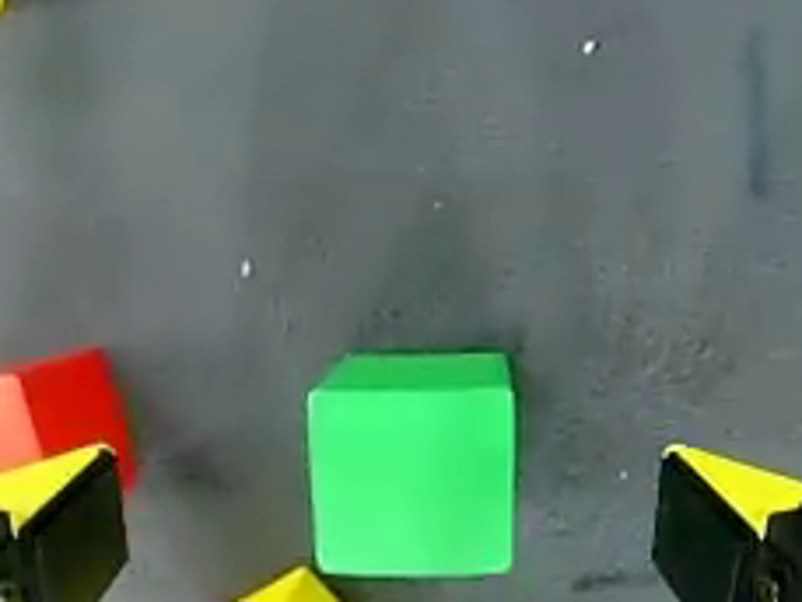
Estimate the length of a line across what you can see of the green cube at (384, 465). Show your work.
Actual span ≈ 3.0 cm
Endpoints: (306, 465), (516, 465)
Span in pixels = 516 - 306 = 210 px
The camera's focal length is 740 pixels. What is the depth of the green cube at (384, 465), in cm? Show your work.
Distance from the camera = focal length × actual span / span in pixels = 740 × 3.0 / 210 = 10.6 cm
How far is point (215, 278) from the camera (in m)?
0.136
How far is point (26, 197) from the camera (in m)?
0.141
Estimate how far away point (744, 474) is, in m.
0.091
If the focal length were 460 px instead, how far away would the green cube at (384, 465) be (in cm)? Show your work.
Distance from the camera = focal length × actual span / span in pixels = 460 × 3.0 / 210 = 6.6 cm
